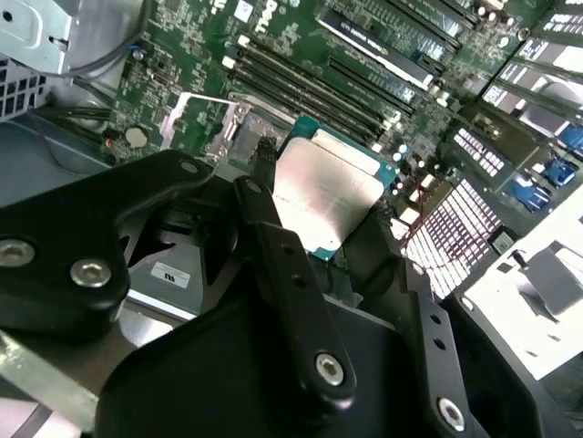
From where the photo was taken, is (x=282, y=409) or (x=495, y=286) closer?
(x=282, y=409)

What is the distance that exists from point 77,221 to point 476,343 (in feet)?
0.34

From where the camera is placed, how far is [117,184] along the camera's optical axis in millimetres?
86

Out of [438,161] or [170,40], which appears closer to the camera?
[170,40]

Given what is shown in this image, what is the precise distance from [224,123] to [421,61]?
0.18 metres

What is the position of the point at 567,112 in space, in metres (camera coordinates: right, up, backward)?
(0.175, 0.066, -0.226)

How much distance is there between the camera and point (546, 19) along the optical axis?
0.928 ft

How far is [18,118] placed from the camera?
342 millimetres

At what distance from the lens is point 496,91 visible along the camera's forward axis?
0.32m

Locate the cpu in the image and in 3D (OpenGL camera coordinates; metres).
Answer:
[327, 192], at (0.015, 0.010, -0.143)

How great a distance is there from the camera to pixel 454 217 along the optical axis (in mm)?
309

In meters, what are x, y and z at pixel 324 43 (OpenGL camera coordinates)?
(0.029, 0.146, -0.303)

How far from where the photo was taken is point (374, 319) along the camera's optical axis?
91 millimetres

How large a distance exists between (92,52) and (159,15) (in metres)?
0.08

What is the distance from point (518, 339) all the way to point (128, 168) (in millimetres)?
579

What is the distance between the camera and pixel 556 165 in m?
0.23

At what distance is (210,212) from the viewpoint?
0.343 feet

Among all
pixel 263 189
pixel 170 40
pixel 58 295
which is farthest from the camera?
pixel 170 40
